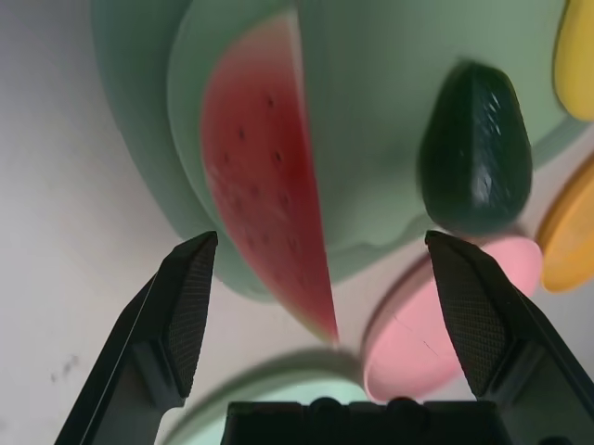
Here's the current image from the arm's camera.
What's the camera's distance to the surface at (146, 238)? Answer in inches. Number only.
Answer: 7.1
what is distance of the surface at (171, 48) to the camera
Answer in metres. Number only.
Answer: 0.144
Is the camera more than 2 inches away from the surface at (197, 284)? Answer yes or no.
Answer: yes
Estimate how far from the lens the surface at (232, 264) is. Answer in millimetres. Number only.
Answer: 206
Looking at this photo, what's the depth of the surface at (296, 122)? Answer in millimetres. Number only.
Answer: 110
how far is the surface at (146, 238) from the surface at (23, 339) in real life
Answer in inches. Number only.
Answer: 3.1
